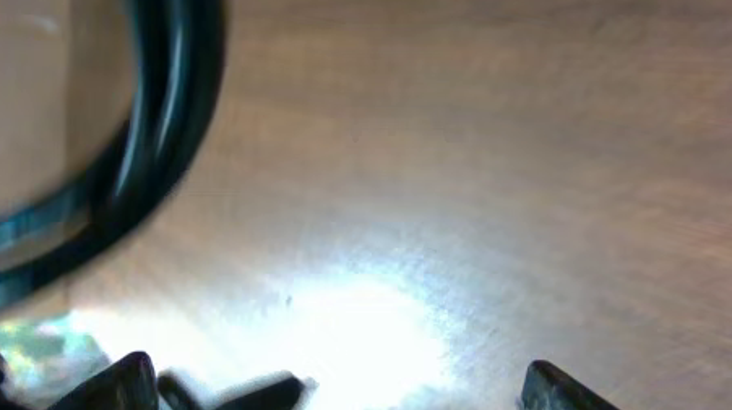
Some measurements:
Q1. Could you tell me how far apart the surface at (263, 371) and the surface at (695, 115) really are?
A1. 30.6 cm

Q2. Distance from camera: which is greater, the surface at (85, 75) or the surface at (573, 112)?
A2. The surface at (85, 75)

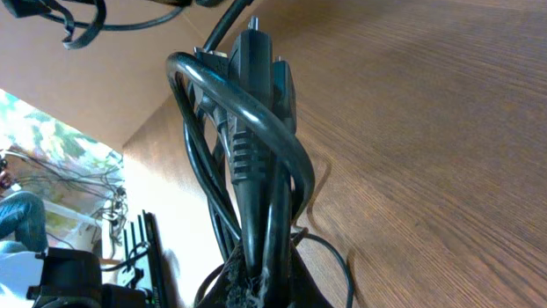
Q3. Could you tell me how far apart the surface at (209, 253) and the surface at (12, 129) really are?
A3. 232.6 cm

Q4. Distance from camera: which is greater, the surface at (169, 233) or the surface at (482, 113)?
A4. The surface at (169, 233)

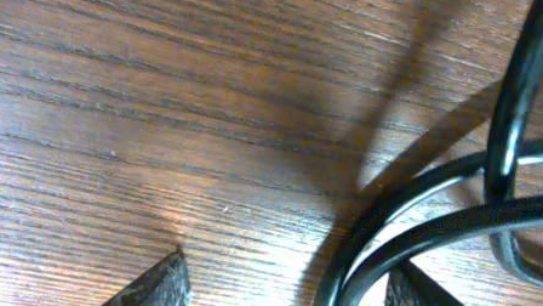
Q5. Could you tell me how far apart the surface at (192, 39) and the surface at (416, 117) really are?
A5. 5.4 cm

